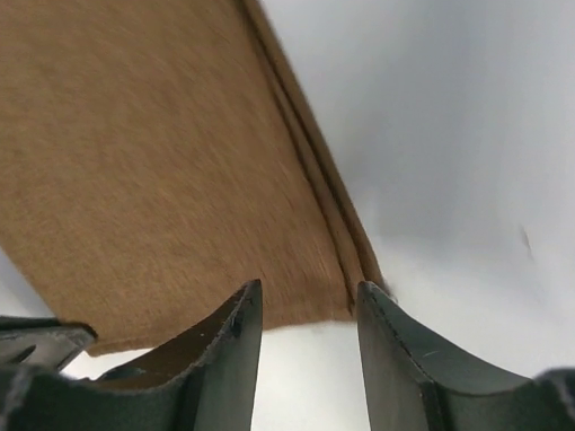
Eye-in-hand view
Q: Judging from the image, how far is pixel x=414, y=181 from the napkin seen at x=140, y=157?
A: 14 centimeters.
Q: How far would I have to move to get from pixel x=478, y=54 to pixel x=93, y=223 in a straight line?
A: 22 centimeters.
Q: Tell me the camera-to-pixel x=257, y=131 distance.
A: 18 centimeters.
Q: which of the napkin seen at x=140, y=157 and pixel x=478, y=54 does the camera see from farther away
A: The napkin seen at x=140, y=157.
